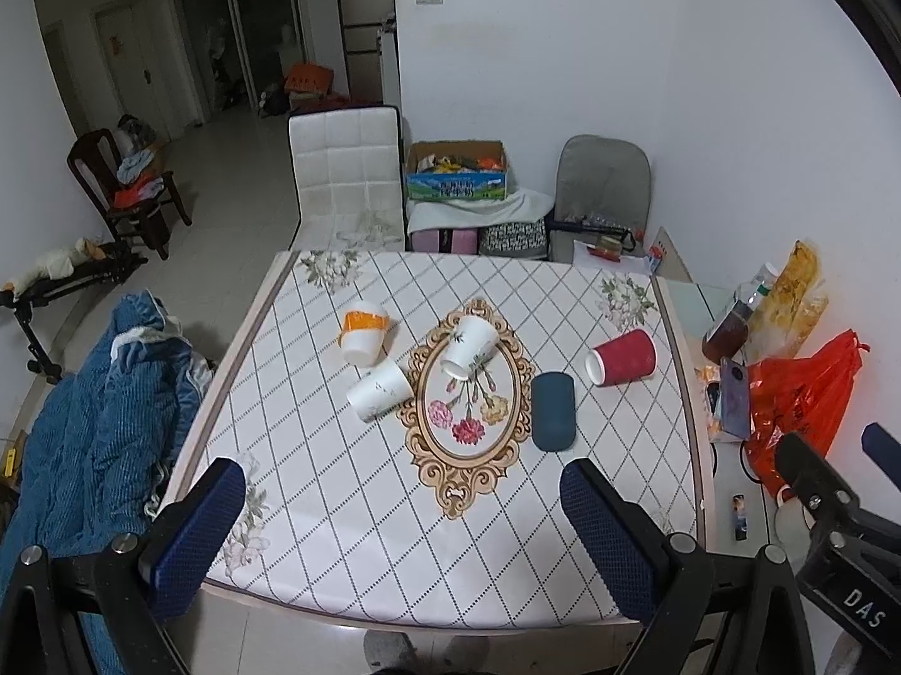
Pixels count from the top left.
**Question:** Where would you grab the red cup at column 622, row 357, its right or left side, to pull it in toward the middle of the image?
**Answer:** Left

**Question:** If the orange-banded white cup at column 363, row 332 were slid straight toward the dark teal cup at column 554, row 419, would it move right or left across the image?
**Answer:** Right

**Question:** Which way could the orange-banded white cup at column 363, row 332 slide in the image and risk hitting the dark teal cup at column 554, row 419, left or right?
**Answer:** Right

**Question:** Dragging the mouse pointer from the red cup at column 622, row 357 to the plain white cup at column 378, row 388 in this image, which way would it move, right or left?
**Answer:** Left

